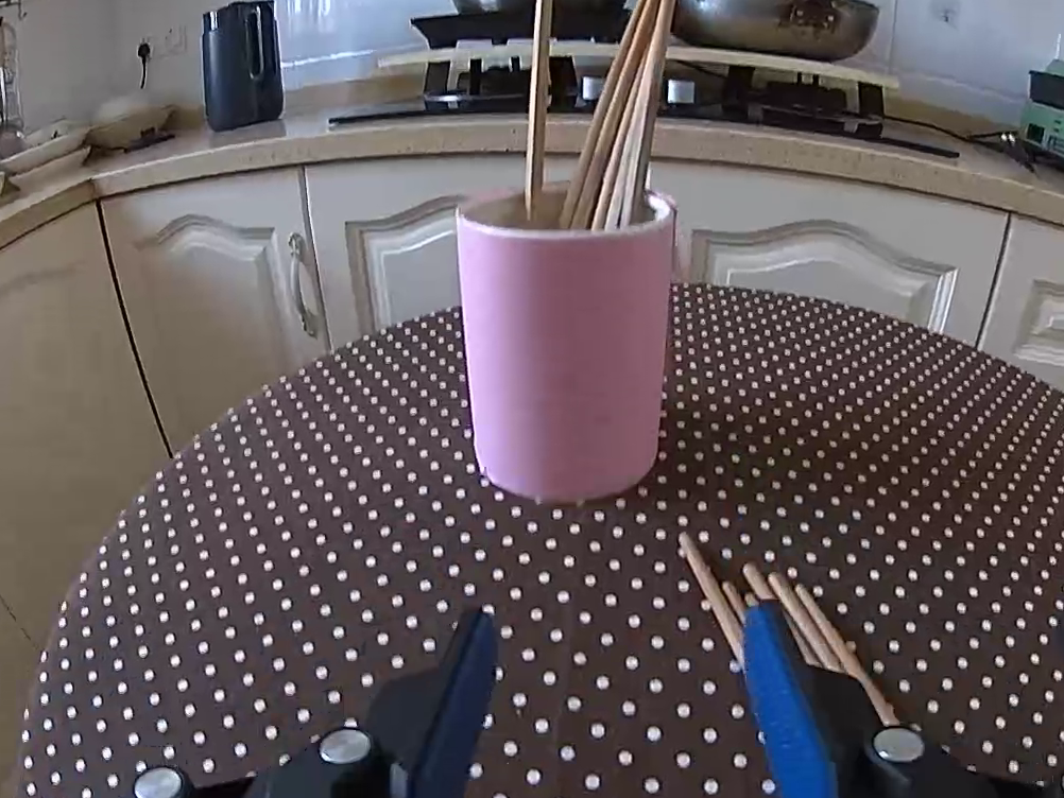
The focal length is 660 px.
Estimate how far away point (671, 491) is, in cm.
27.2
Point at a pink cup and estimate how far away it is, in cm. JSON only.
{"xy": [566, 312], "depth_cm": 21.7}
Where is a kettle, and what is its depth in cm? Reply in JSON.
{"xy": [241, 39], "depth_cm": 78.4}
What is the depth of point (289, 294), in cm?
76.9
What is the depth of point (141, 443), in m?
0.893
